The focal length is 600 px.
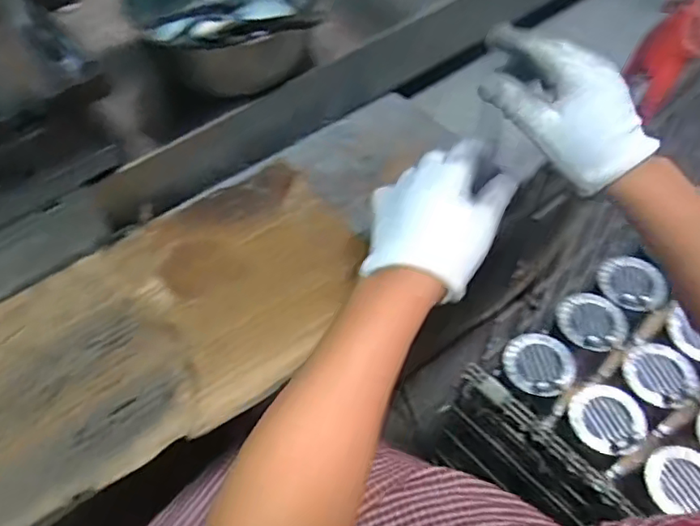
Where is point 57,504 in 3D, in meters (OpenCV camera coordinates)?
(-0.210, 0.174, 0.421)

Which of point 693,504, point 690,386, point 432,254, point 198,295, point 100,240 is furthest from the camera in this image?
point 690,386

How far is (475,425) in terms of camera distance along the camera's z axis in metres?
0.880

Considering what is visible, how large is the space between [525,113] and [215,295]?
0.943 feet

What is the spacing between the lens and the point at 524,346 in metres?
0.785

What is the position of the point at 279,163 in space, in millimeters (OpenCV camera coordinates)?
(-71, -100, 600)

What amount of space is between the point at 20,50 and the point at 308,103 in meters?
0.282

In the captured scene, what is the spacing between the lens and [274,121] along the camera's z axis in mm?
670

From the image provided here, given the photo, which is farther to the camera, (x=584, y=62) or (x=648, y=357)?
(x=648, y=357)

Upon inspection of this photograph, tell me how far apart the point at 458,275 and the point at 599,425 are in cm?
42.3

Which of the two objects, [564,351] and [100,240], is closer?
[100,240]

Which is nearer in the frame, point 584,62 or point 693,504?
point 584,62

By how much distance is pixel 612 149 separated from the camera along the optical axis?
43.6 centimetres

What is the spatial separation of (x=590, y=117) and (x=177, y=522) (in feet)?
1.755

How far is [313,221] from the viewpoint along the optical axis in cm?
55.6

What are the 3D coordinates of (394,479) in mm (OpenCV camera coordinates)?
(40, 196, 541)

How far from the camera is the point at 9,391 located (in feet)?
1.531

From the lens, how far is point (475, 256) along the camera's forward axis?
42.4 centimetres

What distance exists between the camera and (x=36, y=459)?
17.29 inches

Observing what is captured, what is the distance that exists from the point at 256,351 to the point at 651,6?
0.822 m

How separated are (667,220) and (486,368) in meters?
0.419

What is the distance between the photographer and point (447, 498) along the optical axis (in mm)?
526

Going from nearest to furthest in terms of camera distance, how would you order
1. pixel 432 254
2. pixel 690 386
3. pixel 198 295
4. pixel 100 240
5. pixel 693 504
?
pixel 432 254
pixel 198 295
pixel 100 240
pixel 693 504
pixel 690 386
